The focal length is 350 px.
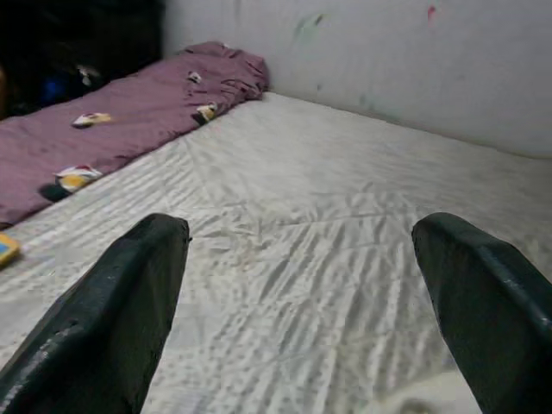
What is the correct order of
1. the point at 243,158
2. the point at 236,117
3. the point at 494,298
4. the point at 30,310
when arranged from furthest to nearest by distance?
the point at 236,117
the point at 243,158
the point at 30,310
the point at 494,298

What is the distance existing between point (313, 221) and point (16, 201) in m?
0.576

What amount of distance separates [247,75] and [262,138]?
40.4 centimetres

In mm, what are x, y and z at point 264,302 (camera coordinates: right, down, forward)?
(-19, 156, 554)

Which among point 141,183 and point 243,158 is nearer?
point 141,183

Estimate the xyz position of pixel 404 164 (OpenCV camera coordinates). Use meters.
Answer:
(0.376, -0.114, 1.027)

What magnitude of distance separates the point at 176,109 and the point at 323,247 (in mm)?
698

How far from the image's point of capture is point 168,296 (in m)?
0.087

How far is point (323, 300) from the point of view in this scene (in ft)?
1.873

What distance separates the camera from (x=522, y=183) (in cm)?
100.8

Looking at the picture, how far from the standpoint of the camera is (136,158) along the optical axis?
88.8cm

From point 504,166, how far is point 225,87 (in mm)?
962

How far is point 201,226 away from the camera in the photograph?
0.692 meters

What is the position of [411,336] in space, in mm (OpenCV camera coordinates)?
(205, 202, 532)

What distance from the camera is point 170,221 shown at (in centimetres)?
9.2

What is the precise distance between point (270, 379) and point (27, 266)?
425mm

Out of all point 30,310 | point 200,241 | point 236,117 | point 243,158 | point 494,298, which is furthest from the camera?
point 236,117

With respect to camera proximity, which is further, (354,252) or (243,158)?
(243,158)

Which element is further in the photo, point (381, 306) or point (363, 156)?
point (363, 156)

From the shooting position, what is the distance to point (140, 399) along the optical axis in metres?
0.072

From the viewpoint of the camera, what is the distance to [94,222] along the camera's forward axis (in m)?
0.668

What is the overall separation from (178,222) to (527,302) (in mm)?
78

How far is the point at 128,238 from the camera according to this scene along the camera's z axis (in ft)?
0.253
